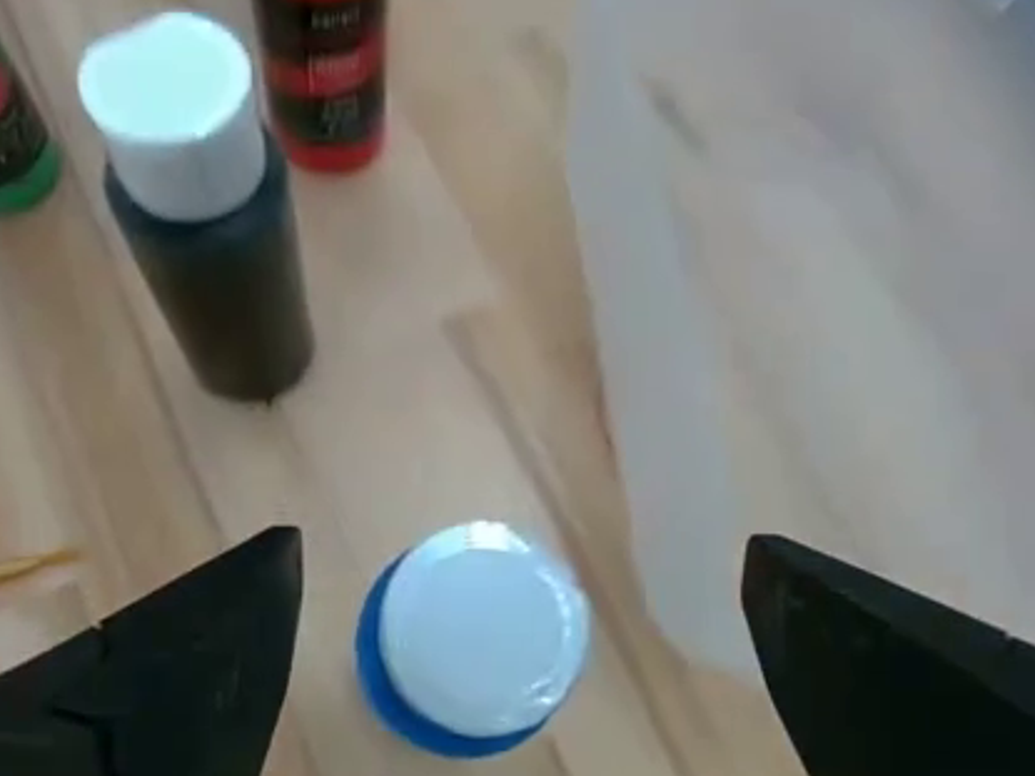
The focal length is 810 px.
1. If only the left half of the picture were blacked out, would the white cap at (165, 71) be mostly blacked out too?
yes
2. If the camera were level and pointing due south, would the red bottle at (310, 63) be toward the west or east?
east
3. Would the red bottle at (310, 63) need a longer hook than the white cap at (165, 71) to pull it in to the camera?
yes
